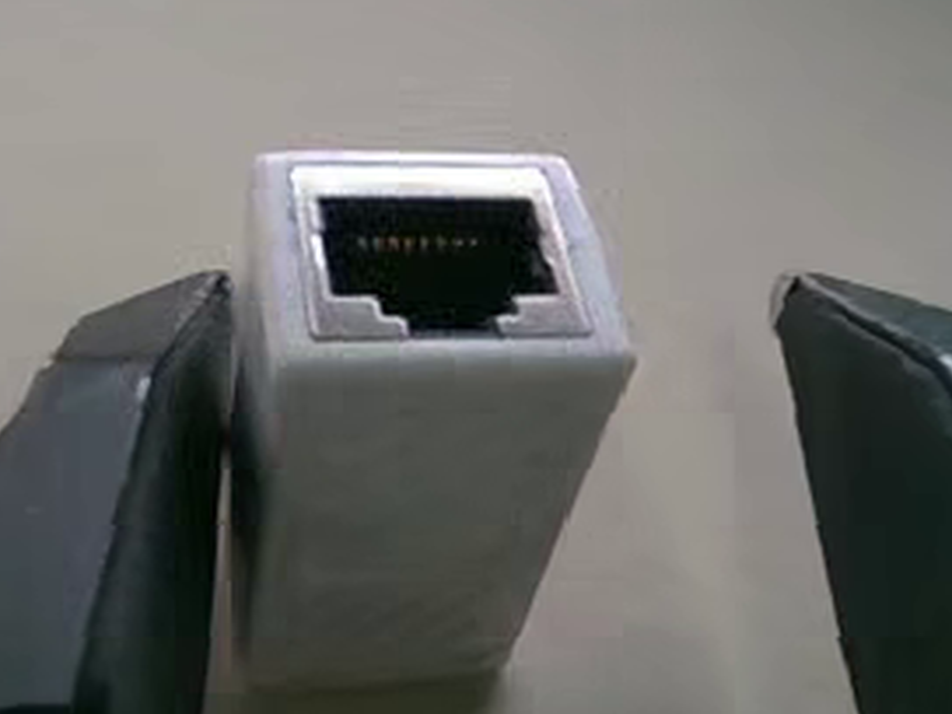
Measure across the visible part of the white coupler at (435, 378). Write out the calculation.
True span: about 3.8 cm
Opposite edges: (435, 155), (435, 680)
Apparent span = 680 - 155 = 525 px
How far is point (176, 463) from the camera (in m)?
0.084
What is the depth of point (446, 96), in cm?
14.0
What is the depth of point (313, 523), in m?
0.089
